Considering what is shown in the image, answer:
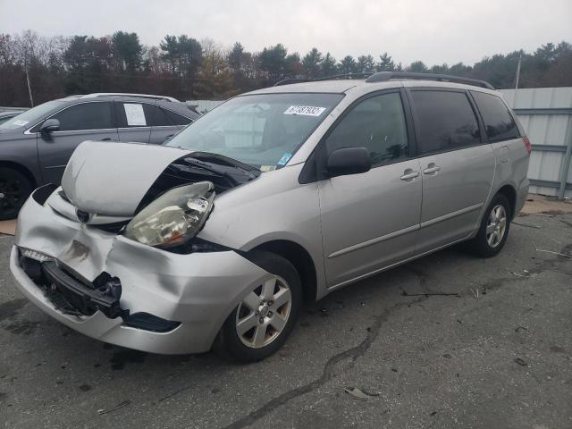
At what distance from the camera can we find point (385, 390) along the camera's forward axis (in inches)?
96.6

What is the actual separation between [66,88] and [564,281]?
58.3m

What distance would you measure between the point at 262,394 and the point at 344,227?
1.19 metres

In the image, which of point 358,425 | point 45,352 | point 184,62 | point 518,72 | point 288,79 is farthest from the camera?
point 184,62

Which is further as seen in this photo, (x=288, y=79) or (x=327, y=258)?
(x=288, y=79)

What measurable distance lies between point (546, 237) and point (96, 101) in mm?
6390

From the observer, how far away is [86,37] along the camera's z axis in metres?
55.3

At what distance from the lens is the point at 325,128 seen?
297cm

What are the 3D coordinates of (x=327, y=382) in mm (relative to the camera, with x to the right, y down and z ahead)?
(237, 957, 2506)

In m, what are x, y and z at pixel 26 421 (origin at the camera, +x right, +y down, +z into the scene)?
(-1.27, 1.01, 2.14)

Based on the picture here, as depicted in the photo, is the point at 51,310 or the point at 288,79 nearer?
the point at 51,310

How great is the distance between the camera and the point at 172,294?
2.17 meters

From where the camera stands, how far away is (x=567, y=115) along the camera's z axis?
784cm

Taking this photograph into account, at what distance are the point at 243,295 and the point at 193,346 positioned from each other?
37 cm

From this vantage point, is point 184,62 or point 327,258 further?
point 184,62

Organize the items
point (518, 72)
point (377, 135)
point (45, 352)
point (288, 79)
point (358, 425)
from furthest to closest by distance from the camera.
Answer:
point (518, 72), point (288, 79), point (377, 135), point (45, 352), point (358, 425)

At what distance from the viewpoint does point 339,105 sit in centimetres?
309

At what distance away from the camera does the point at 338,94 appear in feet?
10.5

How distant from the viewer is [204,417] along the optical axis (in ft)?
7.21

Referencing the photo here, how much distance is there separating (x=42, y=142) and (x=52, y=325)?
366cm

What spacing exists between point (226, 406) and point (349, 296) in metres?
1.66

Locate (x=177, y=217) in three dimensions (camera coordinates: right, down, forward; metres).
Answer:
(-0.57, 0.02, 2.30)

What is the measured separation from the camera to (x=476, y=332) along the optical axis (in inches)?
123
